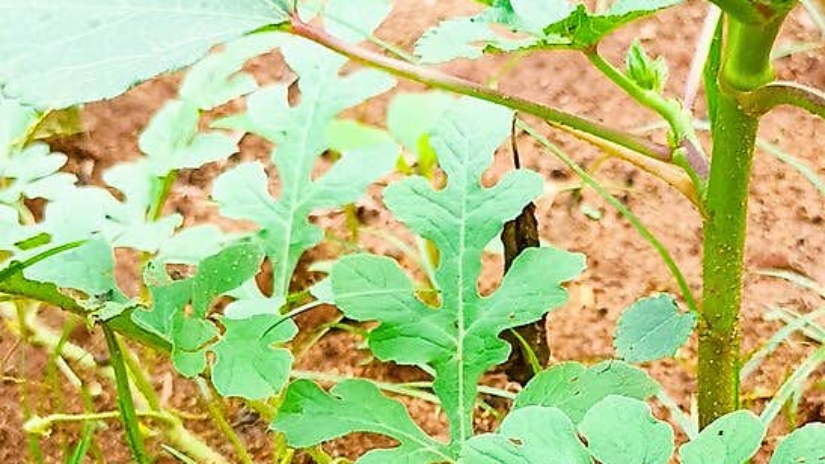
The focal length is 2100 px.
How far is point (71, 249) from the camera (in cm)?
77.8
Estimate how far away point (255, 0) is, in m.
0.642
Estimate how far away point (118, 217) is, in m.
0.813
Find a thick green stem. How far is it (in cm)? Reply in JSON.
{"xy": [724, 311], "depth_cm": 71.8}
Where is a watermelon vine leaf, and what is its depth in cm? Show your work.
Position in the image: (451, 270)
Opposite edges: (454, 458), (481, 109)
Apparent size = √((481 − 454)² + (458 − 109)²) = 350 px
Physical size ≈ 12.3 cm
Depth = focal length × physical size / apparent size = 2100 × 12.3 / 350 = 73.8 cm
